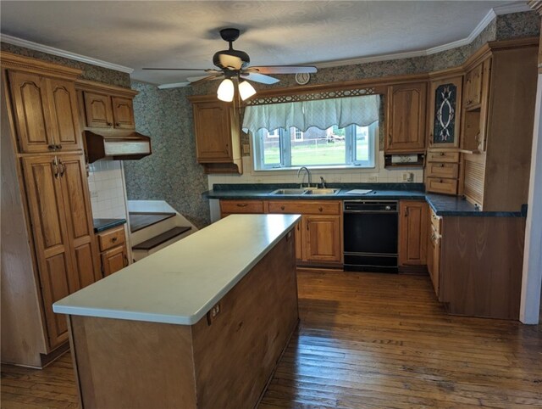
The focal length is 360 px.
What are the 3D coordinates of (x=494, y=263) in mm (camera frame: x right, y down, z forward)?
(1858, 488, 2955)

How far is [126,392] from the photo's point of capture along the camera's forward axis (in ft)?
5.03

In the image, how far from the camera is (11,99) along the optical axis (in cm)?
241

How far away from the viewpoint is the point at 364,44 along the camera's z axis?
137 inches

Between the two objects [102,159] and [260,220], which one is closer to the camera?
[260,220]

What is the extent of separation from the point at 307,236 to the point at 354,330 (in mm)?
1541

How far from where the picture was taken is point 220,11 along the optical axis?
2443mm

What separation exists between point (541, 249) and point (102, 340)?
10.1ft

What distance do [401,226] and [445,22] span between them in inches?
80.6

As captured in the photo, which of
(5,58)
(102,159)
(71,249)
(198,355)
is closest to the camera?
(198,355)

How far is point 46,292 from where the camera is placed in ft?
8.73

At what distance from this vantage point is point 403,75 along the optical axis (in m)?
3.95

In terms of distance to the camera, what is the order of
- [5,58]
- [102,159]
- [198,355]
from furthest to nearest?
[102,159] → [5,58] → [198,355]

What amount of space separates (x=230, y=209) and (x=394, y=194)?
78.7 inches

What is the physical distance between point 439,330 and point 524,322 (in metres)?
0.71

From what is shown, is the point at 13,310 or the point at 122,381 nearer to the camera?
the point at 122,381

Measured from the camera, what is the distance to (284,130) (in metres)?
4.76

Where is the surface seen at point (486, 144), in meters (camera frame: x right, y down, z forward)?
(1.73, -0.48, 2.86)

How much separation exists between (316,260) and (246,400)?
8.28 feet

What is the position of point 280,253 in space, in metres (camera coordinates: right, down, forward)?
(0.07, 0.37, 2.69)

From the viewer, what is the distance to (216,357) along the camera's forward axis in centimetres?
160

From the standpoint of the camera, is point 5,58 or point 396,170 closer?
point 5,58

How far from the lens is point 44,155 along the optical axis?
2639mm
